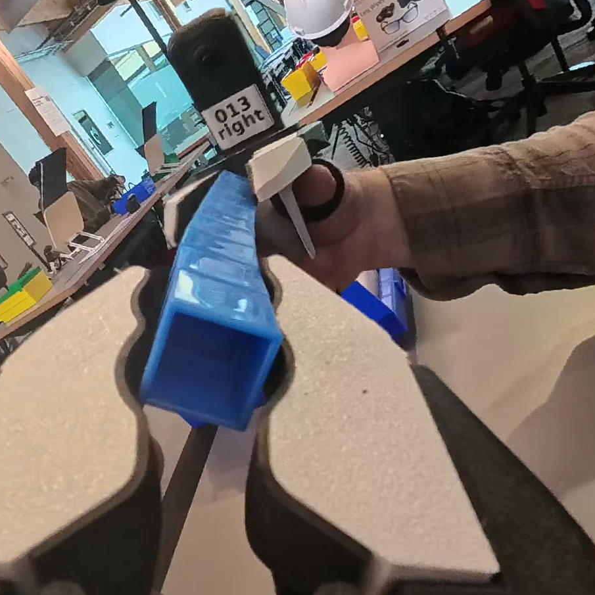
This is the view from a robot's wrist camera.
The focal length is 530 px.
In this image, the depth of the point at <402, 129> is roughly 188.8 centimetres.
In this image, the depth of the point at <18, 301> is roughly 242.8 centimetres.
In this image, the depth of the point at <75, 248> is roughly 296.5 centimetres.
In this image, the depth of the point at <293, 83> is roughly 228.8 centimetres.
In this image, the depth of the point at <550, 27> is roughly 232.3 centimetres.
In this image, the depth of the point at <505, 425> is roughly 41.3 centimetres.
